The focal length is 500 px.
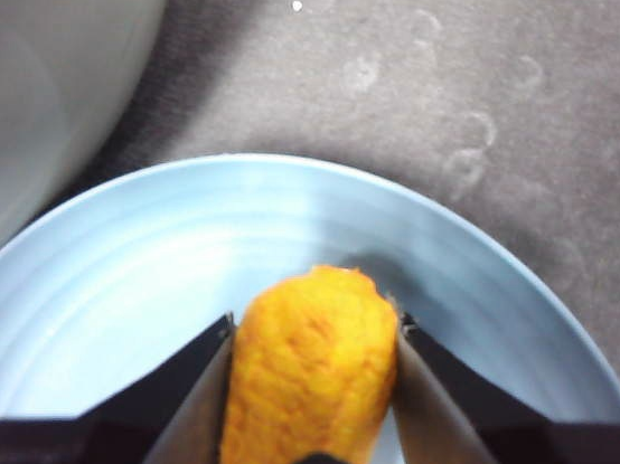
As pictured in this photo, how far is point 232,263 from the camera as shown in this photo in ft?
0.487

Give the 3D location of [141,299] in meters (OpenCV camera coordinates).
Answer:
(-0.051, 0.020, 0.152)

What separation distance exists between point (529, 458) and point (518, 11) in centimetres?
14.2

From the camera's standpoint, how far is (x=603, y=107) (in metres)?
0.149

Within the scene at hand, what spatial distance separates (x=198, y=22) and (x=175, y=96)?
1.13 inches

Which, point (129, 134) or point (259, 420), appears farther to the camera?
point (129, 134)

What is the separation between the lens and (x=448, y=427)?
0.293 ft

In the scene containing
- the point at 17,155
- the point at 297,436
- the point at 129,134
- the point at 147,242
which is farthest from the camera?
the point at 129,134

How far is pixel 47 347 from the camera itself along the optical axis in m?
0.152

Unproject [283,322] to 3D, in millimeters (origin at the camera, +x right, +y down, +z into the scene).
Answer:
(-6, 19, 108)

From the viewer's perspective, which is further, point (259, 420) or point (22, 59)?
point (22, 59)

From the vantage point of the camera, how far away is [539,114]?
152mm

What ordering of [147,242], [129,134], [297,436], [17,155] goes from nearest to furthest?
[297,436] → [17,155] → [147,242] → [129,134]

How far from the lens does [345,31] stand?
168 mm

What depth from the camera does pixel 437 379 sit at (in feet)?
0.312

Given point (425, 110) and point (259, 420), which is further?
point (425, 110)

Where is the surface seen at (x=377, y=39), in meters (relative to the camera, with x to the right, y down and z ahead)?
(0.022, -0.063, 0.166)

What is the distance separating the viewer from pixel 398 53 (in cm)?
16.3

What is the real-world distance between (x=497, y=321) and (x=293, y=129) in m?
0.084

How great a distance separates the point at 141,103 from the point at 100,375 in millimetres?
90

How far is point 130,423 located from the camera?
7.8 centimetres

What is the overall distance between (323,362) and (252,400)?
0.68 inches

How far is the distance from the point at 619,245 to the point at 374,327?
0.262ft
